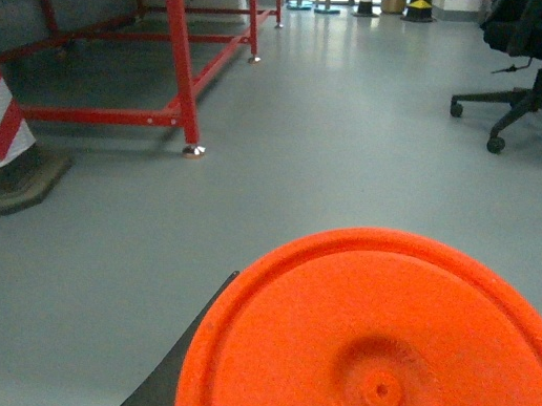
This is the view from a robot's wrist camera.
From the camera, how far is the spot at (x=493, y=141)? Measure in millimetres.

That's 1511mm.

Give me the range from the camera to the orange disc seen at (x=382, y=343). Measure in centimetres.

7.4cm from the camera.

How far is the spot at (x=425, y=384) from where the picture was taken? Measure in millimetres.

The spot at (x=425, y=384) sits about 70mm away.

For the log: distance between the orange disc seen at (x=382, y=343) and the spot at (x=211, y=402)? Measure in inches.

Straight line: 1.2in.

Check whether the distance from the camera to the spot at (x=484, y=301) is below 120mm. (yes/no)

yes

